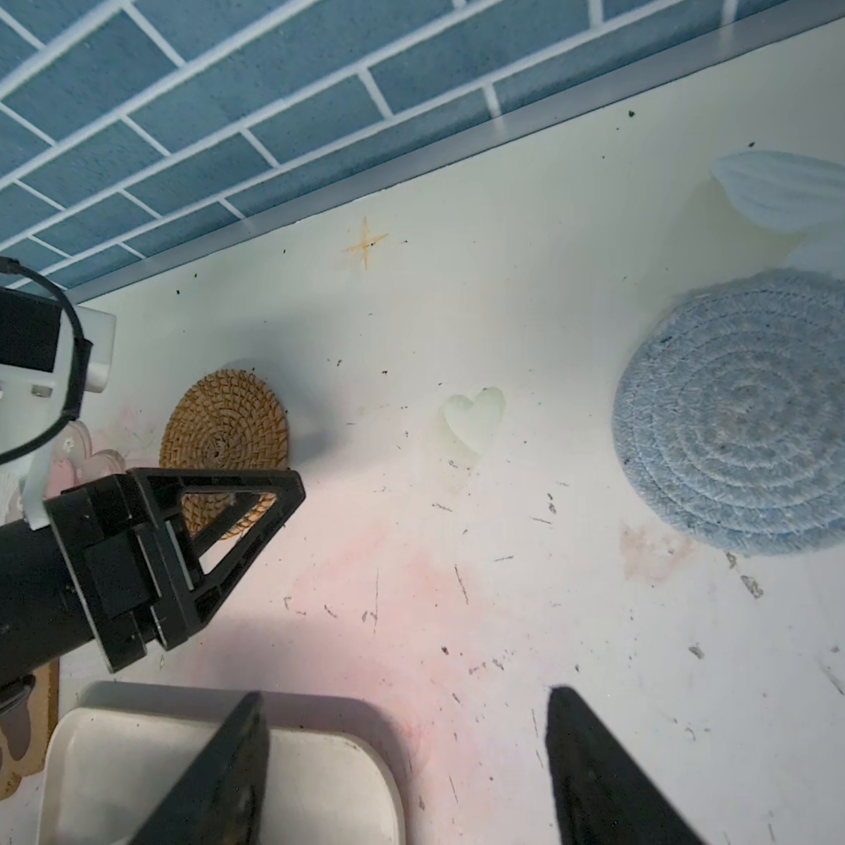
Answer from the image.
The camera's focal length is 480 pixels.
Looking through the camera, the brown disc at (228, 424) is about 30.5 cm away.
To reach the brown disc at (228, 424), the hand has to go left.
In the plane at right angles to the fingers, the tool must move to align with the pale blue knit coaster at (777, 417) by 15.3 cm to the right and 0.9 cm up.
